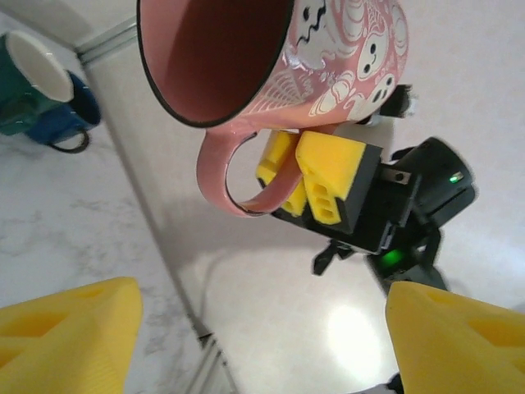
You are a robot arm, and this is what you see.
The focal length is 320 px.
lateral gap from the jaws to the handle located at (x=219, y=147)	left 2.0 centimetres
remaining stroke from the jaw tips to the handle located at (x=219, y=147)	6.1 centimetres
the faceted pink mug located at (x=235, y=67) position wrt fingertips	left 1.7 centimetres, up 4.8 centimetres, forward 11.6 centimetres
Fingers up or down in cam image for the handle located at (x=219, y=147)	up
